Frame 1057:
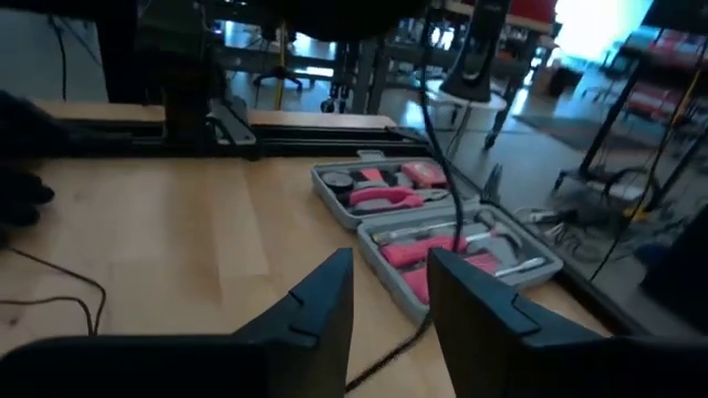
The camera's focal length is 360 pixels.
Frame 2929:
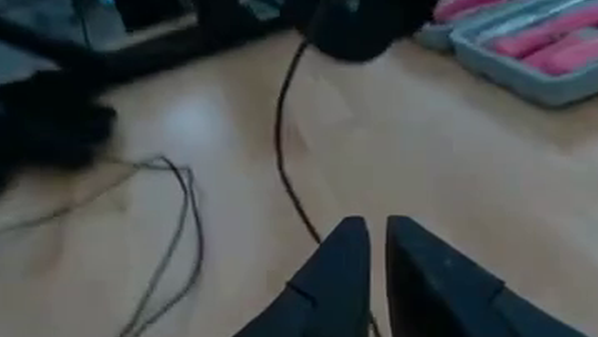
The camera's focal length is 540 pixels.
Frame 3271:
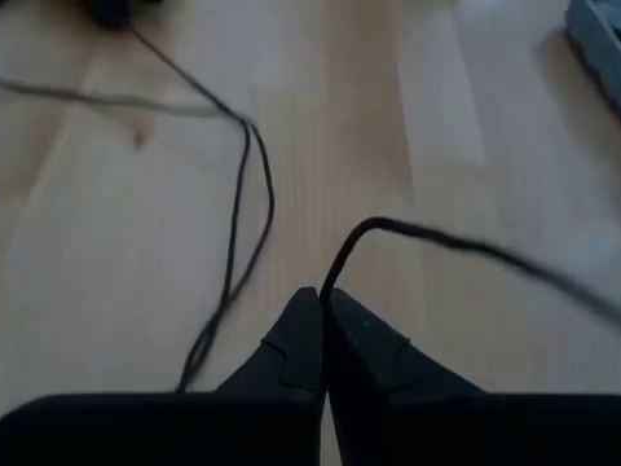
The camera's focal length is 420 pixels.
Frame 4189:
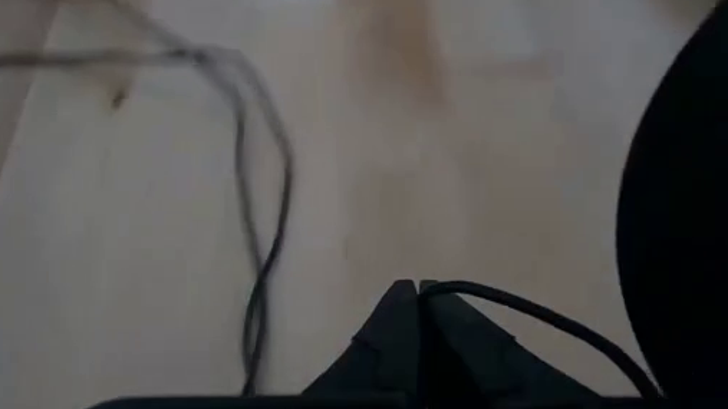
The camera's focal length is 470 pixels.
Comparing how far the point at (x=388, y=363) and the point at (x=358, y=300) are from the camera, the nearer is the point at (x=388, y=363).
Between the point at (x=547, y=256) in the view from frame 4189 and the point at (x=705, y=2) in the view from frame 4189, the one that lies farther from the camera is the point at (x=705, y=2) in the view from frame 4189.
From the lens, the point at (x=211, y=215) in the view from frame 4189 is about 0.17 meters away.
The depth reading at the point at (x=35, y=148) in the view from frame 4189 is 0.19 meters.
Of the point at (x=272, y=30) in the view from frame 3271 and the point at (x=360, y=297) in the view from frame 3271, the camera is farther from the point at (x=272, y=30) in the view from frame 3271.
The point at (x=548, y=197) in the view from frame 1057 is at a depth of 2.42 meters.
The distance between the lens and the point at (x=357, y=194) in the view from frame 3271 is 0.20 meters.
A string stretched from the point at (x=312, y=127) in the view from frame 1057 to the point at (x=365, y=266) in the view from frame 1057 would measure 0.30 meters.
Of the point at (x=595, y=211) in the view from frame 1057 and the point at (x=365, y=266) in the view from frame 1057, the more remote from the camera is the point at (x=595, y=211) in the view from frame 1057.
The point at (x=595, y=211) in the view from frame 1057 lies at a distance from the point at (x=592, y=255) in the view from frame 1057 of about 0.56 meters.
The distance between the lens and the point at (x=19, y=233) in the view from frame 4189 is 0.17 meters.
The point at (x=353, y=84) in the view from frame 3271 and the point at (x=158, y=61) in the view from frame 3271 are 0.11 meters apart.
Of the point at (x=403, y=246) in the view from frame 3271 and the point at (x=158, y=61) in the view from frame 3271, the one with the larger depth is the point at (x=158, y=61) in the view from frame 3271.
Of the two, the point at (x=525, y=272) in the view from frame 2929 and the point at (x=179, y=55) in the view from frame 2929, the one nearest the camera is the point at (x=525, y=272) in the view from frame 2929.
